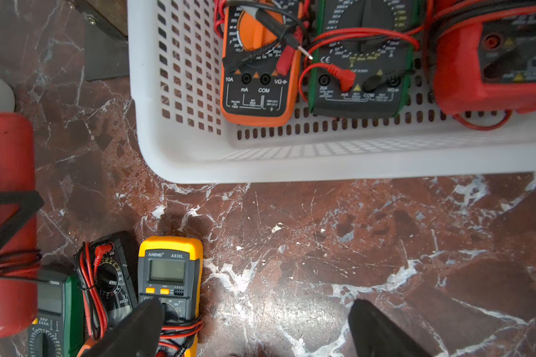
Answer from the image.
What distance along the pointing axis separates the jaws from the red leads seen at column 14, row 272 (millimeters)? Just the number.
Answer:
73
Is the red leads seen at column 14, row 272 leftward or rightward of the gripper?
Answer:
left
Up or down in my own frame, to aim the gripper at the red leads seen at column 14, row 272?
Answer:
down
